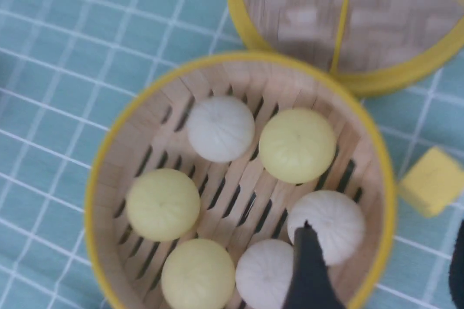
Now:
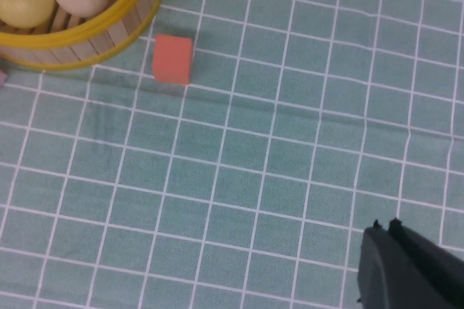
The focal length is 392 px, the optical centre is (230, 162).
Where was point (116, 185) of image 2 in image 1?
out of view
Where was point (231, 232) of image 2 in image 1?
out of view
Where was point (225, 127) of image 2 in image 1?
out of view
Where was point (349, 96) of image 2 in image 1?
out of view
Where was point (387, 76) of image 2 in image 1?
out of view
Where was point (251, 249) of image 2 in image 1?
out of view
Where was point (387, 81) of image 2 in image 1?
out of view
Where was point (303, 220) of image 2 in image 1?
out of view
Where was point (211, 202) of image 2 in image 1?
out of view
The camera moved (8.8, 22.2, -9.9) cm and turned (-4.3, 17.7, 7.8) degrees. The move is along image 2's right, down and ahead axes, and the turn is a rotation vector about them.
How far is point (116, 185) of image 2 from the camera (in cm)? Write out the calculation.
In image 1: out of view, so can't triangulate
Estimated depth: about 39.9 cm
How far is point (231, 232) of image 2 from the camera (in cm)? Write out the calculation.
In image 1: out of view, so can't triangulate
Estimated depth: about 39.6 cm
